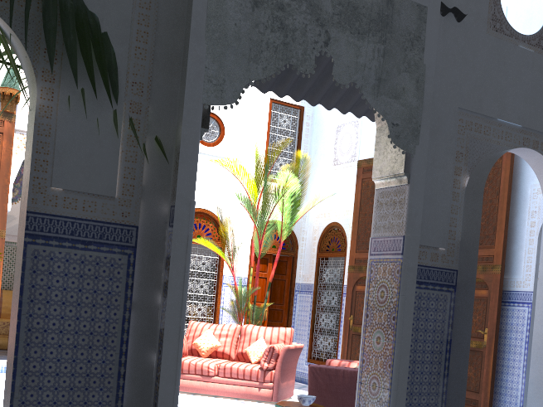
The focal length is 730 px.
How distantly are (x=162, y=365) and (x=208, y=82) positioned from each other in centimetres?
115

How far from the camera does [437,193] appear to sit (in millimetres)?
3937

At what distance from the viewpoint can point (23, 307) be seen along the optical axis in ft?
9.54

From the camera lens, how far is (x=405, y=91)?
3.53 meters

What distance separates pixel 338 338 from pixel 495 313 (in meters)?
2.50

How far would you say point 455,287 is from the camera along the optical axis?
13.0ft

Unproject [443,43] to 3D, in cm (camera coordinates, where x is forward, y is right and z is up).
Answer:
(402, 93, 85)

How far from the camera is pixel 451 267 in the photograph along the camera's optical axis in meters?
3.96

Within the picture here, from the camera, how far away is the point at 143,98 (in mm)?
3214

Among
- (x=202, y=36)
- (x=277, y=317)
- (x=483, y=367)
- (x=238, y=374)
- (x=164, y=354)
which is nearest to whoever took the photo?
(x=164, y=354)

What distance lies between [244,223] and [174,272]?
5.62 m

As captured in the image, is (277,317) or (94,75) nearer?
(94,75)

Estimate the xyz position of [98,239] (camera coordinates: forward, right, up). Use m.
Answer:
(3.07, -0.71, -0.15)

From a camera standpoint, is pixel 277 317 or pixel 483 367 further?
pixel 277 317

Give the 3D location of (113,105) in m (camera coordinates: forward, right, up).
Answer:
(3.15, -0.65, 0.39)

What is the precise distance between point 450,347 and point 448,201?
81 cm

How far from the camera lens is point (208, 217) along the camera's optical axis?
8.36m

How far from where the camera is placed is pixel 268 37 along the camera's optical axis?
3.19m

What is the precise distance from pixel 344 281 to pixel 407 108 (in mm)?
4648

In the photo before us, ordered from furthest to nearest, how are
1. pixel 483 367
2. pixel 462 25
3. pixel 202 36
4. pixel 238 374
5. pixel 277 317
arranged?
1. pixel 277 317
2. pixel 238 374
3. pixel 483 367
4. pixel 462 25
5. pixel 202 36

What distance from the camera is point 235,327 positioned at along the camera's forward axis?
23.7ft

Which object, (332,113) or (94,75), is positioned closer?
(94,75)

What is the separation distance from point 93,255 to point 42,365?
0.49 metres
